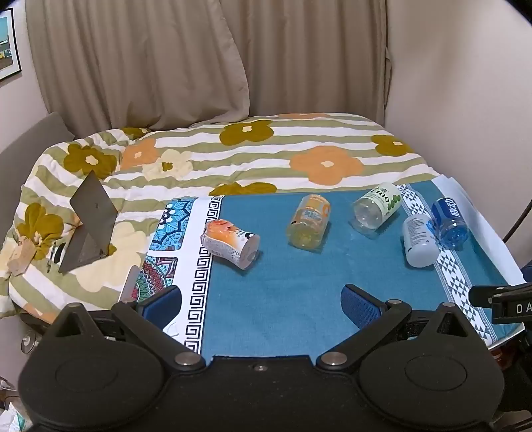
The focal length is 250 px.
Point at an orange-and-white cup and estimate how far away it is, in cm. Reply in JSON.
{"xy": [230, 243], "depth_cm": 36.8}
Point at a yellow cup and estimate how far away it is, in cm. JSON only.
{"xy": [309, 221], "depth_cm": 38.2}
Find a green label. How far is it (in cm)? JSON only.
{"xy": [377, 206], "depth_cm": 39.3}
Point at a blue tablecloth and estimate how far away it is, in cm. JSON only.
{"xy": [283, 282], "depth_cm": 37.6}
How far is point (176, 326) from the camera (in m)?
0.331
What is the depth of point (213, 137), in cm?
114.6
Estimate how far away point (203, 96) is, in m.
1.265
